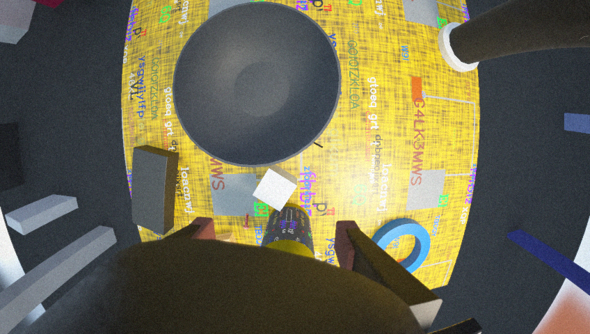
By my estimate, the bowl at (257,84) is 30.0 cm from the camera.
Seen from the camera, point (502,50) lies at a depth of 17.0 cm.
The distance between the lens and the box at (154,188) is 29.6 cm.
